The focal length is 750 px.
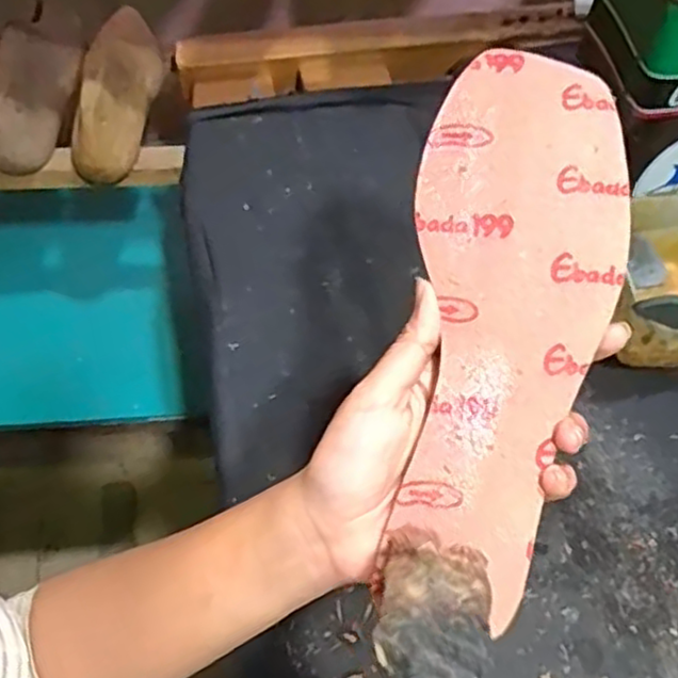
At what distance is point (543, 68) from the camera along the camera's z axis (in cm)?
31.8

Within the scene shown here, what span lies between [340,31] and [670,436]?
1.687ft

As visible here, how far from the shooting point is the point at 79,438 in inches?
49.86

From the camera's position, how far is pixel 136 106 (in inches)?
27.79

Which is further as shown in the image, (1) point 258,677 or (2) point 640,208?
(2) point 640,208

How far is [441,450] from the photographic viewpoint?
29.4 cm

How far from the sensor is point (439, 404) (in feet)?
0.973

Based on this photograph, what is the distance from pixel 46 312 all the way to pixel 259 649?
2.015ft

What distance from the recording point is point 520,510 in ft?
0.953

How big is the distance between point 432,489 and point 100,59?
556 millimetres

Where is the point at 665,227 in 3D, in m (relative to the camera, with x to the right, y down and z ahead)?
(0.262, -0.089, 0.602)

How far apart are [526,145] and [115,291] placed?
2.380 feet

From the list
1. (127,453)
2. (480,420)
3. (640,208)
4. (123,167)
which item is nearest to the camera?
(480,420)

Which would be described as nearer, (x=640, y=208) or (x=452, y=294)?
(x=452, y=294)

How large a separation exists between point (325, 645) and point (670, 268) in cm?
41.1

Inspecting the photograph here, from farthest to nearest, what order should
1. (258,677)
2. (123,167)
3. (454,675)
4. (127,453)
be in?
(127,453) → (123,167) → (258,677) → (454,675)

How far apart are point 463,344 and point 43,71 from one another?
56.2cm

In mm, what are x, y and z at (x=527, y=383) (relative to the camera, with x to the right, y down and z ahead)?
(74, 18, 294)

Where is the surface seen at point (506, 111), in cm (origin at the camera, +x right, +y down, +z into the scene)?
(7.0, -9.5, 31.6)

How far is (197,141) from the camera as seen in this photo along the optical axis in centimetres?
70.6

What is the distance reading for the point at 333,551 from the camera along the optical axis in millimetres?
297

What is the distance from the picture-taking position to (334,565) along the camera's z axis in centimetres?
30.1
